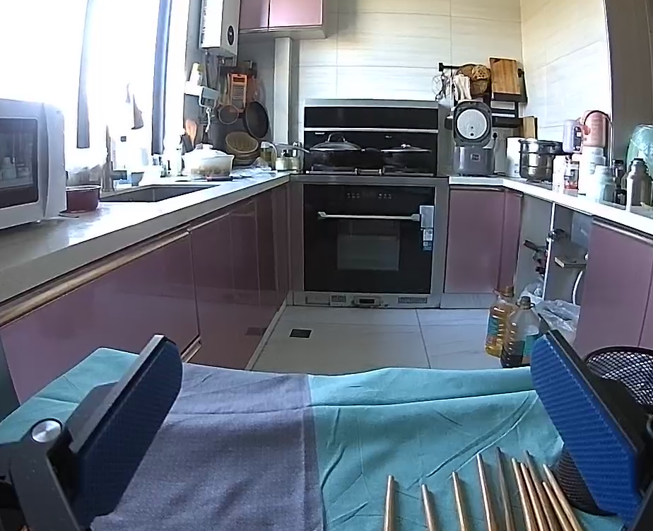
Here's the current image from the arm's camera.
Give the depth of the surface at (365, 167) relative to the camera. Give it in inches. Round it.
99 in
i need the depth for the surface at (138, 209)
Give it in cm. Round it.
100 cm
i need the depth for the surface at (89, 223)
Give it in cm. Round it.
79 cm
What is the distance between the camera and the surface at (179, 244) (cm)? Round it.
105 cm
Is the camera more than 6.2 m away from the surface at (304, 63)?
no
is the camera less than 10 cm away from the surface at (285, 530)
no
